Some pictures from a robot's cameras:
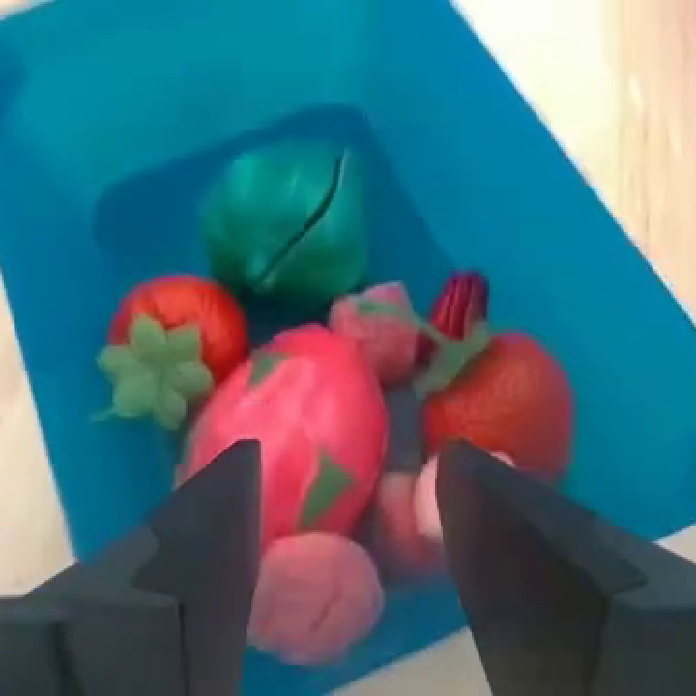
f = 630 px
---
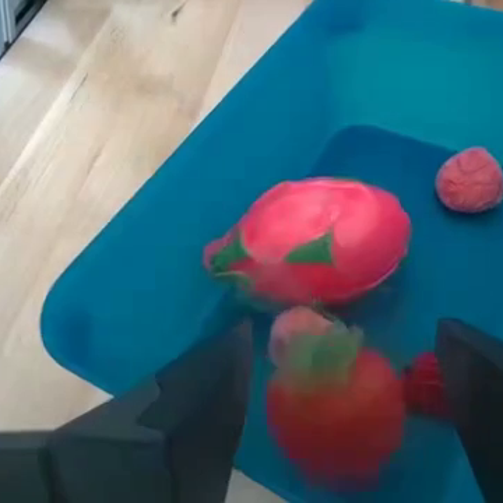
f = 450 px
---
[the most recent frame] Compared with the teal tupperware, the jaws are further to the left in the image.
